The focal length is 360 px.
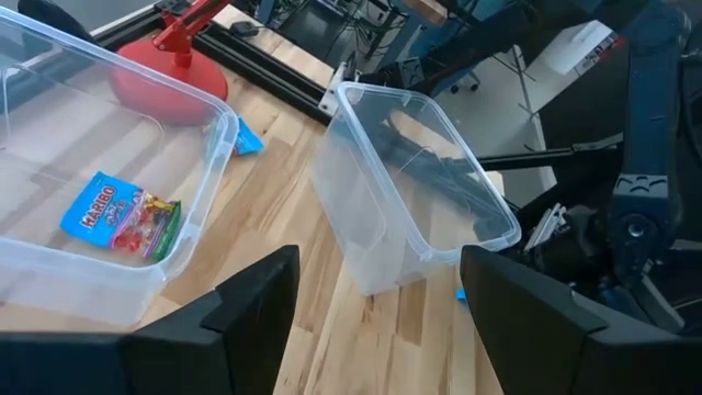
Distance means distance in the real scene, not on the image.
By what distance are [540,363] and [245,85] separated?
601 mm

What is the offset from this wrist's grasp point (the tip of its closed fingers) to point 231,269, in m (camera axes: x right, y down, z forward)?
(-0.146, 0.057, 0.286)

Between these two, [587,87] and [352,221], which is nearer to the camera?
[352,221]

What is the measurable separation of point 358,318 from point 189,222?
0.259 meters

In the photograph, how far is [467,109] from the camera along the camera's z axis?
322.2cm

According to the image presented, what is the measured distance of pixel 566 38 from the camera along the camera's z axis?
14.284 ft

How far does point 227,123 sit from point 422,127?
30.9 cm

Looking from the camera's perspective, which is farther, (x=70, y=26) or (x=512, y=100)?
(x=512, y=100)

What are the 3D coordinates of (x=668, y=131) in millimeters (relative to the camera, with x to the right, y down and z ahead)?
(294, -65, 327)

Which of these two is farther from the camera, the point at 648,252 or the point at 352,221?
the point at 352,221

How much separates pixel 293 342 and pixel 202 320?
349mm

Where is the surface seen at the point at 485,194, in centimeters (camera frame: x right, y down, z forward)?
(16.5, -0.8, 44.5)

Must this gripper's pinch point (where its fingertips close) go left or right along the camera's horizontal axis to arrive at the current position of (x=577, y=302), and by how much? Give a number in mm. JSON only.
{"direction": "right", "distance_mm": 34}

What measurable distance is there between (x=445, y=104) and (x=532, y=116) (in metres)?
1.511

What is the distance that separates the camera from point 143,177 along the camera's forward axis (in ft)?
1.333

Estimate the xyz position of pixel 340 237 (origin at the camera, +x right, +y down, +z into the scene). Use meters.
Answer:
(-0.018, 0.050, 0.483)

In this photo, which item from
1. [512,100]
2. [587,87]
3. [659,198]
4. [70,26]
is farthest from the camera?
[512,100]

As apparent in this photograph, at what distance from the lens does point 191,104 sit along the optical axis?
0.320m

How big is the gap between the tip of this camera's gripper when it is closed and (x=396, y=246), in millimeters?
268

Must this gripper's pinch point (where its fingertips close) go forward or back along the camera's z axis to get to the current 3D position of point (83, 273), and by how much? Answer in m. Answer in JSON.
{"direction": "forward", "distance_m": 0.089}

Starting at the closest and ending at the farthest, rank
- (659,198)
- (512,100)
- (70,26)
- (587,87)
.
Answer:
1. (659,198)
2. (70,26)
3. (587,87)
4. (512,100)

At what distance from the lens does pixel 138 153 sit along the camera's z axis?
42.2 centimetres

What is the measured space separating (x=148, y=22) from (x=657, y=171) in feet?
2.220

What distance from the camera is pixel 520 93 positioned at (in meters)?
4.196

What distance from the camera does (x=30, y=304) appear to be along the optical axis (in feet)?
0.966

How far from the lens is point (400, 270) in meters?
0.383

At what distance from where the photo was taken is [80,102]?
0.422 meters
